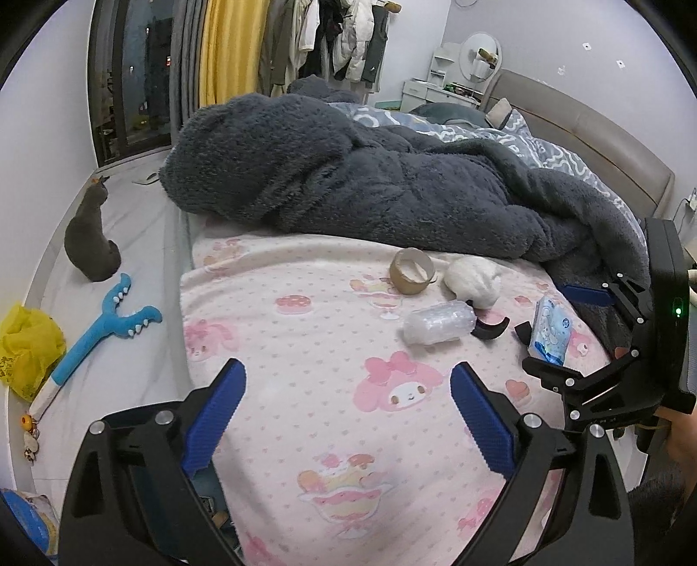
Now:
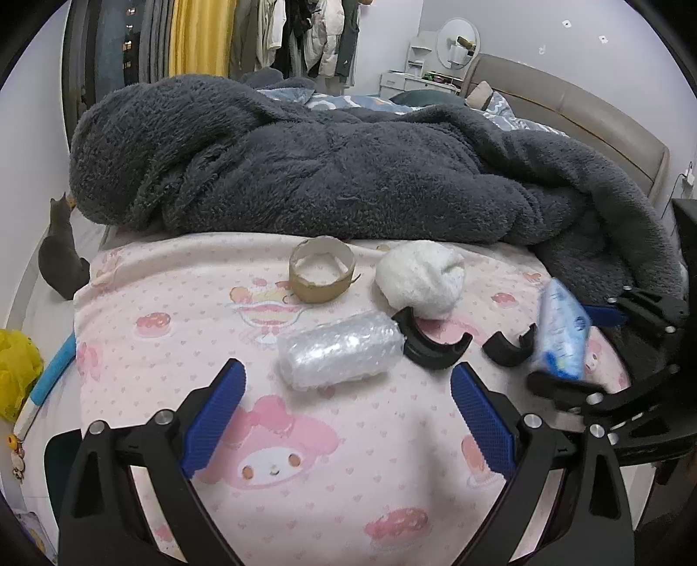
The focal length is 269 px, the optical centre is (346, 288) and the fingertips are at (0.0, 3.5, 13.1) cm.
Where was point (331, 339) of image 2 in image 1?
[443, 314]
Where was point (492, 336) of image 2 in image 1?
[523, 323]
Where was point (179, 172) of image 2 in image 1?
[299, 182]
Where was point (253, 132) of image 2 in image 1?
[351, 156]
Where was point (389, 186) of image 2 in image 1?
[452, 215]
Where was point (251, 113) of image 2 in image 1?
[351, 140]
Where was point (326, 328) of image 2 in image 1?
[435, 308]
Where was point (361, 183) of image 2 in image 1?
[434, 211]
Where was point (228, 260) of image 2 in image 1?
[340, 259]
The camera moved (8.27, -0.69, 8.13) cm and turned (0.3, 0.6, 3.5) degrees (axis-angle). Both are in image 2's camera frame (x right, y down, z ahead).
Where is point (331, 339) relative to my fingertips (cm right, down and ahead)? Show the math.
In image 1: (443, 314)
Lens distortion: small
Without the rotation = (443, 314) rotated by (-0.3, -0.6, -3.5) degrees = (441, 309)
Disparity in x = 441 − 331 = 110 px
Pixels from centre = 441 − 346 = 95 px
Depth = (focal length × move right − pixels from centre × move ahead) / disparity = (269 × 8.27 − 95 × 8.13) / 110 = (2224.63 − 772.35) / 110 = 1452.28 / 110 = 13.2 cm
Right of the camera = (x − centre x) × depth / focal length = (331 − 346) × 13.2 / 269 = -0.7 cm
Down from the camera = (y − centre y) × depth / focal length = (339 − 288) × 13.2 / 269 = 2.5 cm
Offset = (right, down, depth) − fingertips = (-0.7, 2.5, 13.2) − (0.0, 3.5, 13.1) = (-0.7, -1.0, 0.1) cm
Between the fingers? yes
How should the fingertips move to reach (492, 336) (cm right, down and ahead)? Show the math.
In image 1: (523, 323)
Lens distortion: too large to triangulate
Depth ≈ 16.6 cm
Right of the camera ≈ 10.2 cm
Down from the camera ≈ 3.4 cm
Offset = (right, down, depth) − fingertips = (10.2, 3.4, 16.6) − (0.0, 3.5, 13.1) = (10.2, -0.1, 3.5) cm
Between the fingers? no
